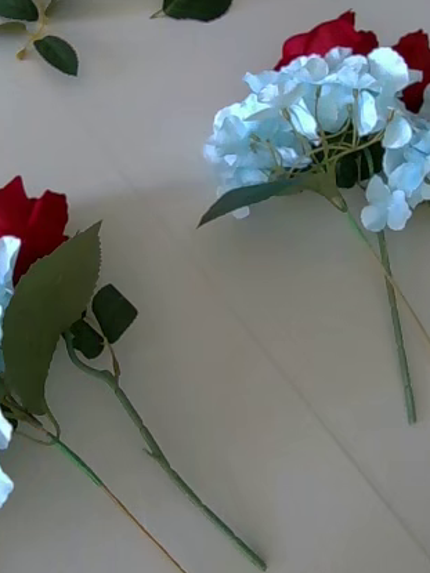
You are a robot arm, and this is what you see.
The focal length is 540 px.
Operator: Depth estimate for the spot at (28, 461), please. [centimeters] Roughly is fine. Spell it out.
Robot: thirty-four centimetres
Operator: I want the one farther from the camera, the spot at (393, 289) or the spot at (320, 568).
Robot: the spot at (393, 289)
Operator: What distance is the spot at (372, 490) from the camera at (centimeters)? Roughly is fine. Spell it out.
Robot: forty centimetres
